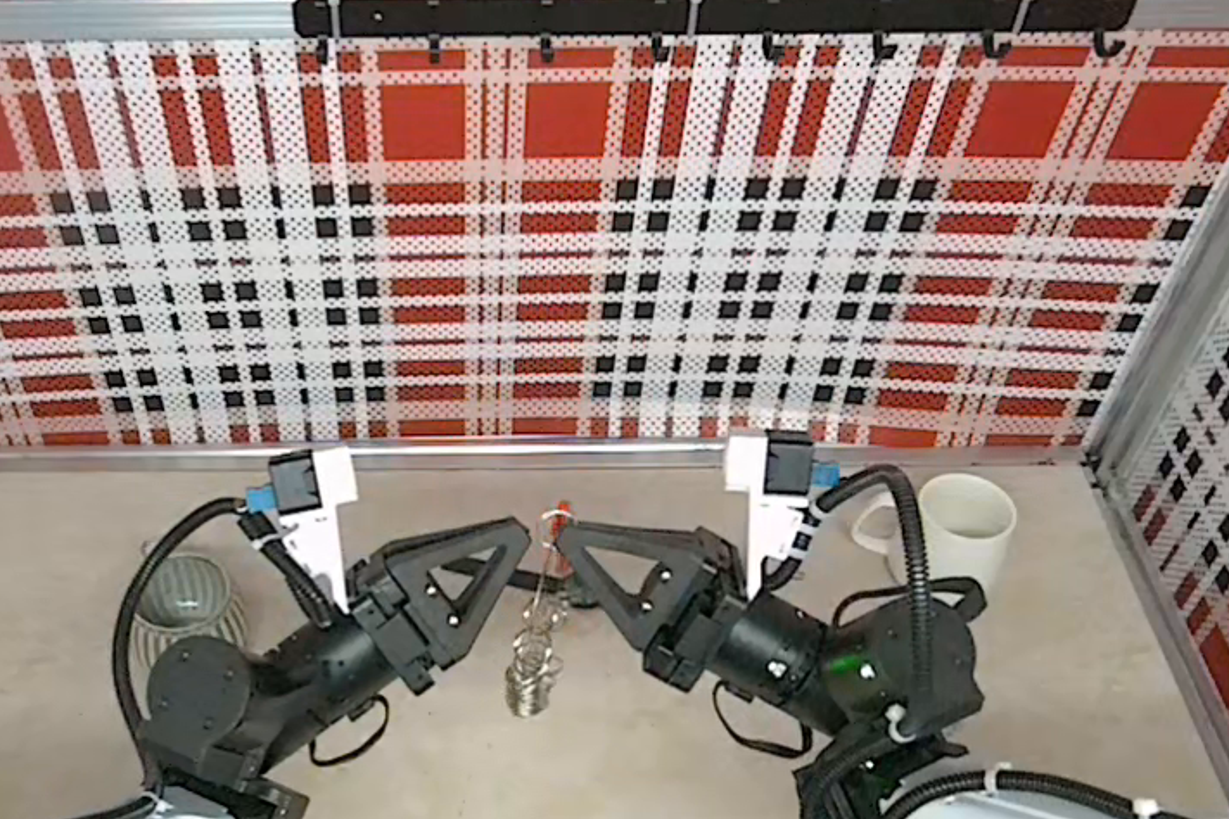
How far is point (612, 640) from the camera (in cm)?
72.3
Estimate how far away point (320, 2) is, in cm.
90.2
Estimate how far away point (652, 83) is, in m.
0.998
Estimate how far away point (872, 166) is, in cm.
106.0
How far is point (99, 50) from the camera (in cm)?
97.1
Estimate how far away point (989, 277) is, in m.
1.144
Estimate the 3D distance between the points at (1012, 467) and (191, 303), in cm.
81.7
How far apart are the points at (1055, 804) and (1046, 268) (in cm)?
71.2
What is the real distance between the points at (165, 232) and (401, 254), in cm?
20.8
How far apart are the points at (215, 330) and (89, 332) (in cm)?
11.7
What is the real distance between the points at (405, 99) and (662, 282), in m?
0.298
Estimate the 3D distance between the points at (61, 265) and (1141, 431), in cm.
102.2
